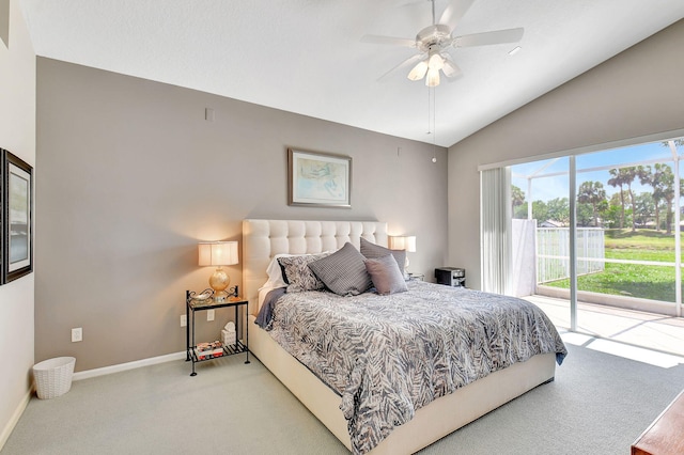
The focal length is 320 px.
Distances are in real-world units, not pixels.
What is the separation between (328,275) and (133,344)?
201 centimetres

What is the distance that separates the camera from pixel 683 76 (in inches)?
127

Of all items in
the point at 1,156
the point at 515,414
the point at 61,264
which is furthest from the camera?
the point at 61,264

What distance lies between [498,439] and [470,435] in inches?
6.6

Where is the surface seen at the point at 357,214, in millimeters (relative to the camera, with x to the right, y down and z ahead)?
(223, -192, 4617)

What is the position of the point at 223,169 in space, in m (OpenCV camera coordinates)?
(-1.32, -0.65, 3.58)

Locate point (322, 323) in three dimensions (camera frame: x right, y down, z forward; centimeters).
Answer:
(-14, 69, 233)

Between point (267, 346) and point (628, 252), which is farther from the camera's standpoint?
point (628, 252)

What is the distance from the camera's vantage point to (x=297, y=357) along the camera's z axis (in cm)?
249

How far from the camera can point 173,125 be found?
3316mm

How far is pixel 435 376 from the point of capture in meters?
1.98

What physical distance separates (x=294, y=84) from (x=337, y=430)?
3243mm

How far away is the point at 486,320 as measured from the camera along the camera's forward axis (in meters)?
2.36

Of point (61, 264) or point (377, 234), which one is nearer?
point (61, 264)

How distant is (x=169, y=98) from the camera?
10.8 ft

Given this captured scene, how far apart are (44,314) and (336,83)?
11.5ft

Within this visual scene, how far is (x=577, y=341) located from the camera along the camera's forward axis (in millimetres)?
3824

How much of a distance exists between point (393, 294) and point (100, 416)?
8.15 ft

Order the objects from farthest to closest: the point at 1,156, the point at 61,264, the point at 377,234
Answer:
the point at 377,234 > the point at 61,264 > the point at 1,156

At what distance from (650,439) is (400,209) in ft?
14.2

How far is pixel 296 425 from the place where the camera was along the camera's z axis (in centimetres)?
222

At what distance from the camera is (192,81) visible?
328 centimetres

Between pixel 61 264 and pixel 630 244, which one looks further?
pixel 630 244
